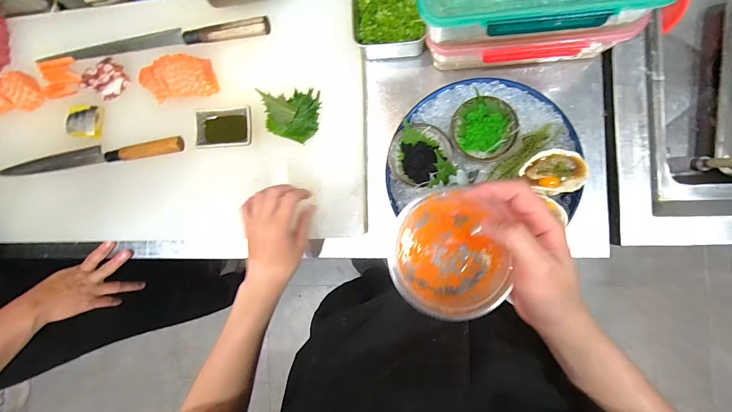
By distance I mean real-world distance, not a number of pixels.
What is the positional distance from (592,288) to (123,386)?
1992 millimetres

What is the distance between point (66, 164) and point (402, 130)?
0.60 meters

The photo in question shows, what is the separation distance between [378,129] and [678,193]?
423 mm

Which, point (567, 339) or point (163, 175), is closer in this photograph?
point (567, 339)

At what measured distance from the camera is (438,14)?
1.185 feet

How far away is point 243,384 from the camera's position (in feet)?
1.27

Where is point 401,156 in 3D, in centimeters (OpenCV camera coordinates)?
(4.6, -6.4, 44.8)

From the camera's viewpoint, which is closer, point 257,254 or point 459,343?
point 459,343

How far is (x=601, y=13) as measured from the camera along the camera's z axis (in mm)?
334

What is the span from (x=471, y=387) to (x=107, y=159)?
61.4 centimetres

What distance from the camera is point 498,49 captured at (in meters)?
0.43

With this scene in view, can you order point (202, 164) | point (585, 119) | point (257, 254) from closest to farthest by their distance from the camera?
point (257, 254) < point (585, 119) < point (202, 164)

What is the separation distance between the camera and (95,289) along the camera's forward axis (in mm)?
572

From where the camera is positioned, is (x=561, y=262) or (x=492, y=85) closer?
(x=561, y=262)

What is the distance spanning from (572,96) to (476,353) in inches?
15.99

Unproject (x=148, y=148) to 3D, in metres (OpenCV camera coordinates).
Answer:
(-0.338, -0.089, 0.533)

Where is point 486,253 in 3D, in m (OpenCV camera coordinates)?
(0.114, 0.045, 0.325)

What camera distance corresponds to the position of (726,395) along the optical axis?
112.3 centimetres

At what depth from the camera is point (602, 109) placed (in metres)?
0.48

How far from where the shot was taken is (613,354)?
0.27m

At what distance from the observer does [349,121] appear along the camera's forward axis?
1.697 ft

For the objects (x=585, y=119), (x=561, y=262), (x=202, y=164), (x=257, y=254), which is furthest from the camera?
(x=202, y=164)

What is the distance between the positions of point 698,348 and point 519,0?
1.41m
